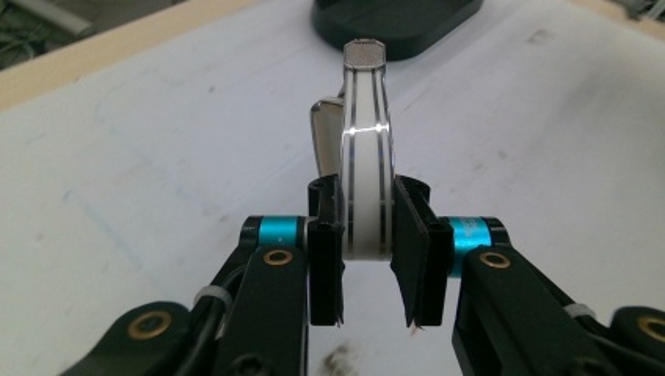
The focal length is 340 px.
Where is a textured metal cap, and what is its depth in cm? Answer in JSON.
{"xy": [366, 50], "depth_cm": 11.8}
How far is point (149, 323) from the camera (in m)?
0.055
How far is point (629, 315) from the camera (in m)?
0.057
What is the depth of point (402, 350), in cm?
21.3
